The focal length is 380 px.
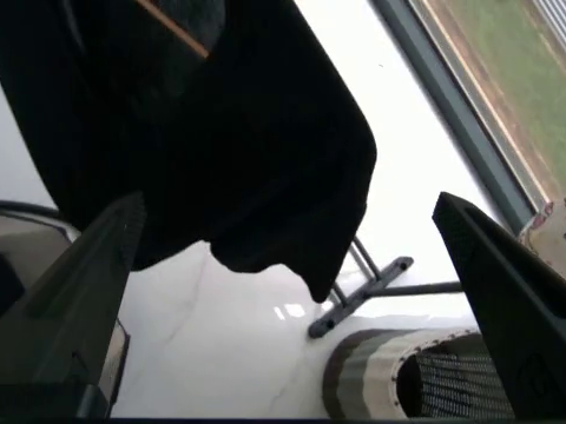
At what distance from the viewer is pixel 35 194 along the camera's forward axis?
0.88 metres

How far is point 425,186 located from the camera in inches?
50.10

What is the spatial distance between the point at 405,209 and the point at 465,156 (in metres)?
0.33

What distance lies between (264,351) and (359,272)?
354 millimetres

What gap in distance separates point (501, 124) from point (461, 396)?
88.6cm

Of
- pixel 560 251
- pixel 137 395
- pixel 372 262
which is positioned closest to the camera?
pixel 560 251

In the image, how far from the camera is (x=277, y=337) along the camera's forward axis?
1.00 metres

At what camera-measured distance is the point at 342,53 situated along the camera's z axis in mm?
1273

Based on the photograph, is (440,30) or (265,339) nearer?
(265,339)

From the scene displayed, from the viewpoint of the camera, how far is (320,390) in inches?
39.83

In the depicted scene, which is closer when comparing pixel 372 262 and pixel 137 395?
pixel 137 395

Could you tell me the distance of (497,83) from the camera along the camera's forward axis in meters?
1.28

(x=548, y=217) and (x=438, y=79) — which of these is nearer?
(x=548, y=217)

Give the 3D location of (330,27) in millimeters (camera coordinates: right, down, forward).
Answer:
(157, -616, 1278)

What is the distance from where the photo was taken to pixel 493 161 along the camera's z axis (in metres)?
1.32

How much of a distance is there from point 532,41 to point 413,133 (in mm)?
404

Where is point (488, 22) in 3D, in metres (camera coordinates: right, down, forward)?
(0.633, -0.584, 1.206)

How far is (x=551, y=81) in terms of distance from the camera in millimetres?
1151

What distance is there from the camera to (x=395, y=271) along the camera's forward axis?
3.702ft

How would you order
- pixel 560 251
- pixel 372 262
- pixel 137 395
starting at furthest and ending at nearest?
1. pixel 372 262
2. pixel 137 395
3. pixel 560 251

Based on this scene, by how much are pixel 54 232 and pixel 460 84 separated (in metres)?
1.30

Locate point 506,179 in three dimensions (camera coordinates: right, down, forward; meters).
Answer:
(0.749, -0.110, 1.323)

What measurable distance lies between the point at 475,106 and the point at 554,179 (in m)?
0.34
